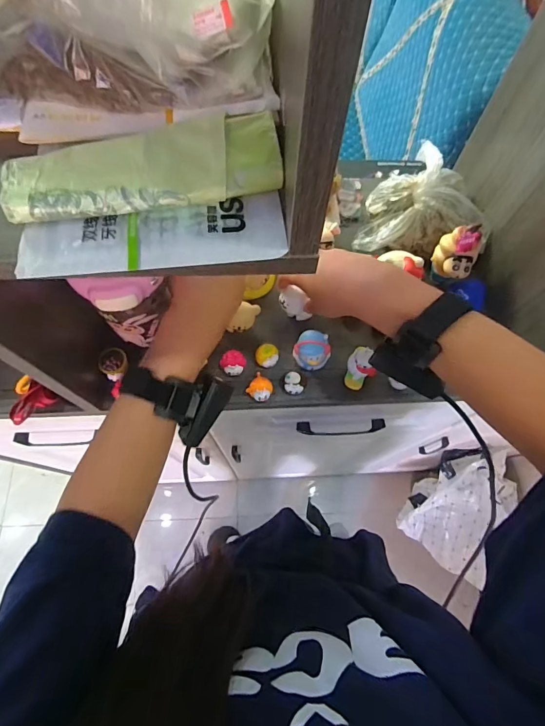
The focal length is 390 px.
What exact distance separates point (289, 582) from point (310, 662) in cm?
10.4

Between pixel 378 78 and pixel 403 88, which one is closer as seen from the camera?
pixel 403 88

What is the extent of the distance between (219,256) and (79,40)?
4.78 inches

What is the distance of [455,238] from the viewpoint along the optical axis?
454mm

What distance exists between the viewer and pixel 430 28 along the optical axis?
3.458 ft

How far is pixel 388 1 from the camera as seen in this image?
4.389 feet

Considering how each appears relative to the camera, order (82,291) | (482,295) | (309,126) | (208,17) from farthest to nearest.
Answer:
1. (482,295)
2. (82,291)
3. (208,17)
4. (309,126)

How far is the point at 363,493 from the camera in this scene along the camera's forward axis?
4.324ft

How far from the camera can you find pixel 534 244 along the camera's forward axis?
0.420 m

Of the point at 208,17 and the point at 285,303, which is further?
the point at 285,303

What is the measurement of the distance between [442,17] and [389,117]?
295mm

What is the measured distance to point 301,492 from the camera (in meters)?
1.390

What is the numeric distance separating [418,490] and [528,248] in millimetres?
798

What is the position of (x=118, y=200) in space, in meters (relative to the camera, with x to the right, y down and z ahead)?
(-0.075, -0.080, 0.190)

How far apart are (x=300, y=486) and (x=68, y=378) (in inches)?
43.54

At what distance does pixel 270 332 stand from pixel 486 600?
34.0cm

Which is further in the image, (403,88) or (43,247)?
(403,88)

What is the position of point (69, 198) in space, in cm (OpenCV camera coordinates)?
(-9.8, -8.0, 18.8)

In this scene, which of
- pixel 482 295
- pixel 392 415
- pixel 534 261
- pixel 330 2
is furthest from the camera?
pixel 392 415

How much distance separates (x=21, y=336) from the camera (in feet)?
1.172

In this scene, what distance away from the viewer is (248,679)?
259 millimetres

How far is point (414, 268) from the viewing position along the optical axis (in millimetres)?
466

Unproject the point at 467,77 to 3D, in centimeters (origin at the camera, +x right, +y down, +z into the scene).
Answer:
(45.5, -66.8, 90.9)
